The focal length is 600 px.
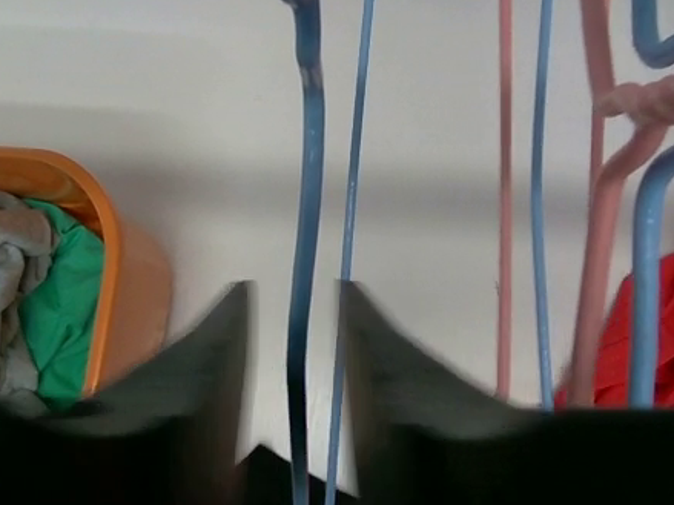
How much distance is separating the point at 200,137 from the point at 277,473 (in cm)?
29.6

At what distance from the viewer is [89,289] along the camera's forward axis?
451 millimetres

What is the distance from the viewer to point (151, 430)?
0.202 feet

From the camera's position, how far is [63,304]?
44.7 centimetres

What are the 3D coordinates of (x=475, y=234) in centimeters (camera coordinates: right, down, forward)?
(11.4, -1.6, 50.6)

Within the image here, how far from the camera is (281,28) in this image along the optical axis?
553mm

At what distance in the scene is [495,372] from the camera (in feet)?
1.591

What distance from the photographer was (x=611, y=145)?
1.691 feet

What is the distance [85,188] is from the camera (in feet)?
1.159

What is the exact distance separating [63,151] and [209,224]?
16.3 cm

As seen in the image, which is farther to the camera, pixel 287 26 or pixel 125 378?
pixel 287 26

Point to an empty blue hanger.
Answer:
(309,235)

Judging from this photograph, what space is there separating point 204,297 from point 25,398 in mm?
158

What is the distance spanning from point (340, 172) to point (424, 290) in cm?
12.4

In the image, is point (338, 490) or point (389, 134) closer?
point (338, 490)

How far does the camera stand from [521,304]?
0.494m

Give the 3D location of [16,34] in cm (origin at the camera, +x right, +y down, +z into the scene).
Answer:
(-32.3, -21.9, 57.0)

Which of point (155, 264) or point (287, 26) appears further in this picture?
point (287, 26)
